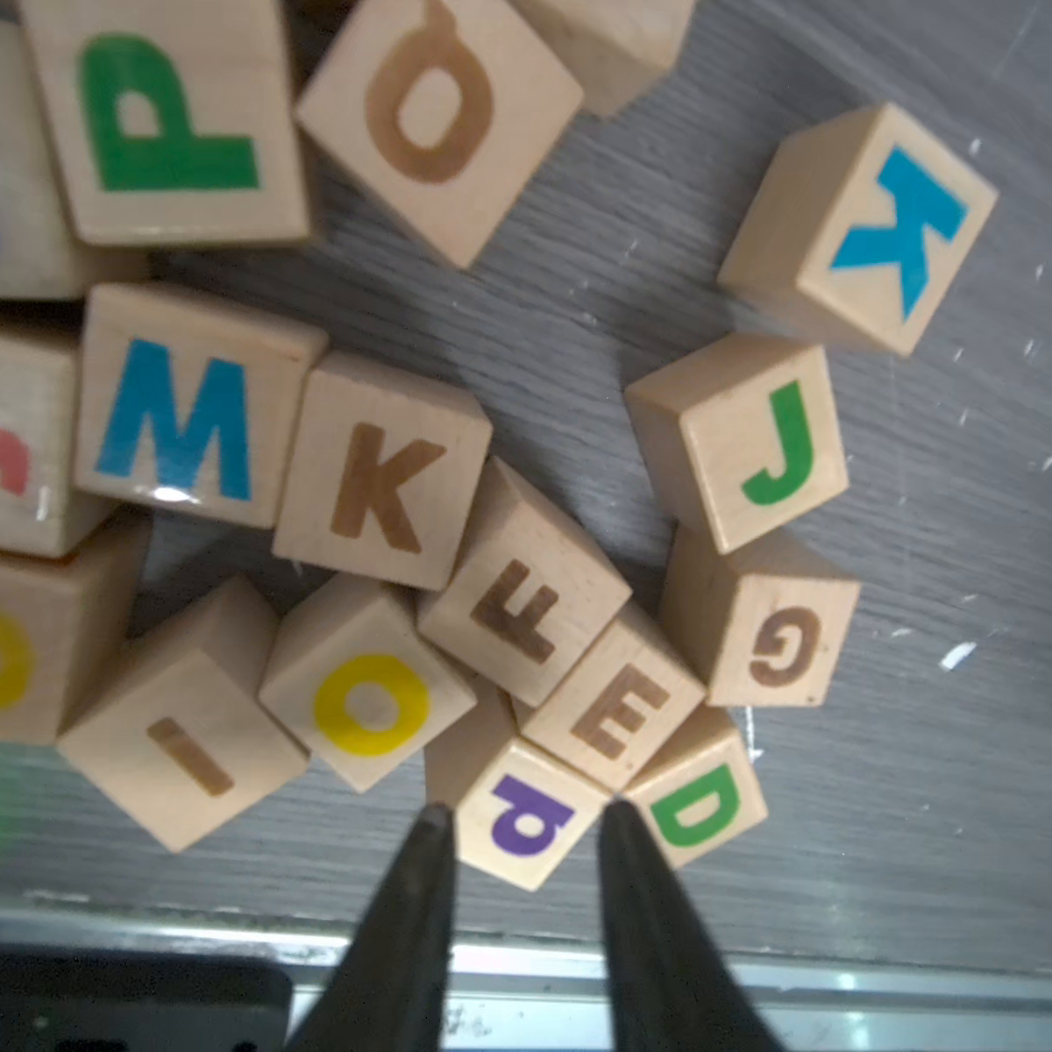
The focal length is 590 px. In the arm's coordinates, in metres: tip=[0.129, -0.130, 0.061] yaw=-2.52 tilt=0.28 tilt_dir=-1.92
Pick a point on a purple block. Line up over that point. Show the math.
Purple block: at (526, 835)
Where the gripper would land: (485, 748)
Error right in the picture ≈ 0.008 m
Error up in the picture ≈ -0.020 m
Picture right, in the arm's axes = (cos(yaw), sin(yaw)) = (cos(-2.52), sin(-2.52)) = (-0.813, -0.582)
Picture up, in the arm's axes = (-sin(yaw), cos(yaw)) = (0.582, -0.813)
Move = error right × picture right + error up × picture up = 0.008 × (-0.813, -0.582) + (-0.020) × (0.582, -0.813) = (-0.018, 0.012) m
New position = tip + move = (0.129, -0.130) + (-0.018, 0.012) = (0.111, -0.118) m
Distance to move = √((-0.018)² + 0.012²) = 0.022 m
Lined up before the move (within 0.02 m)? 0.022 ≥ 0.02, so no
